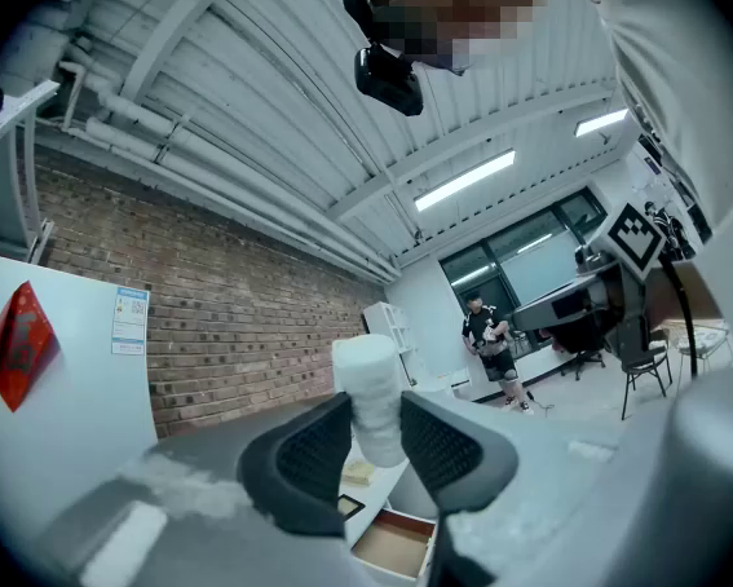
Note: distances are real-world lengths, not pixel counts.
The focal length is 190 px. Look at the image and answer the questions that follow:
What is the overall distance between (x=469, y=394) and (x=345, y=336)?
2195 mm

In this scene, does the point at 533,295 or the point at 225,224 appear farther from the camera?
the point at 533,295

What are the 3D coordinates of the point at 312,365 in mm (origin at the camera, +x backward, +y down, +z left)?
(-1377, 536, 404)

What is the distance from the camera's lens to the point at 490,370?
2154 millimetres

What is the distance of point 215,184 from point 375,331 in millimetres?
1988

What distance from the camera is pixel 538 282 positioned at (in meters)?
2.57

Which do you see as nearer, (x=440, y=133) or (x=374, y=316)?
(x=440, y=133)

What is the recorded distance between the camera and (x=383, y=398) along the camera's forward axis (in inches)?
3.92

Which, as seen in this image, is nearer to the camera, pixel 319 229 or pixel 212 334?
pixel 212 334

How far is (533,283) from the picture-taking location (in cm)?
260.3

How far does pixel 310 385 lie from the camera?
1276 mm

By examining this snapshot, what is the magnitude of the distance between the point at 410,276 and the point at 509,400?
239.3 centimetres

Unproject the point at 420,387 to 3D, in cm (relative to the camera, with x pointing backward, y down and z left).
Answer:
(-213.7, 111.4, -64.2)

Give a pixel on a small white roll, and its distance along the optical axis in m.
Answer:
(367, 363), 0.099 m

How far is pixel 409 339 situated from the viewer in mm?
2599

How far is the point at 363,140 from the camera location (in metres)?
1.22

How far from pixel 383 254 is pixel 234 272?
2.31m

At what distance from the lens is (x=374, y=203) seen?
208.5 centimetres
